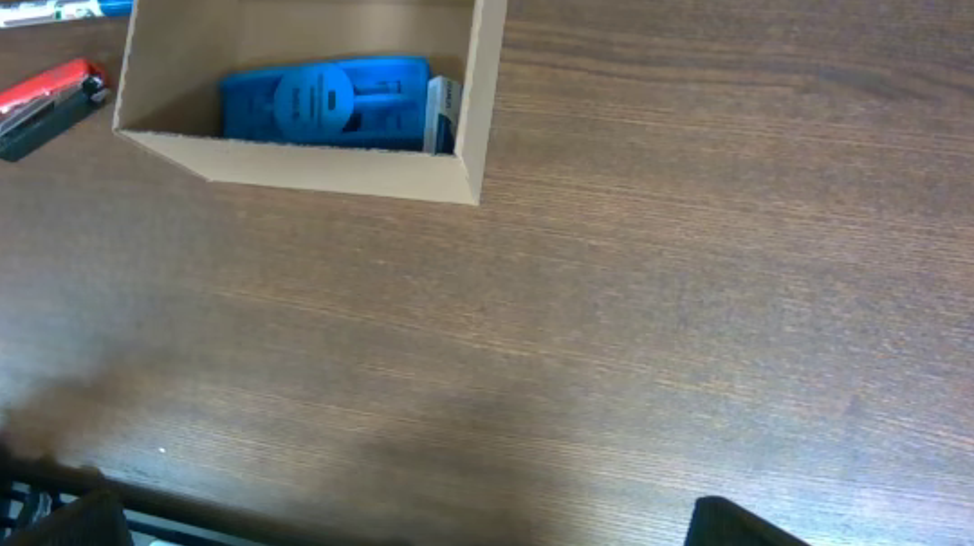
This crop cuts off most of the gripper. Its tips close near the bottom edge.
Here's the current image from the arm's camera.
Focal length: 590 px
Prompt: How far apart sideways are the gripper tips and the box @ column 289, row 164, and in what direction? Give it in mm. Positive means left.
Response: 72

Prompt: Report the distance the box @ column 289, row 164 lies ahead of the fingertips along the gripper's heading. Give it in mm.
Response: 271

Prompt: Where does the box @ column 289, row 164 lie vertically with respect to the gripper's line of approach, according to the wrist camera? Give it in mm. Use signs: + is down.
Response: -5

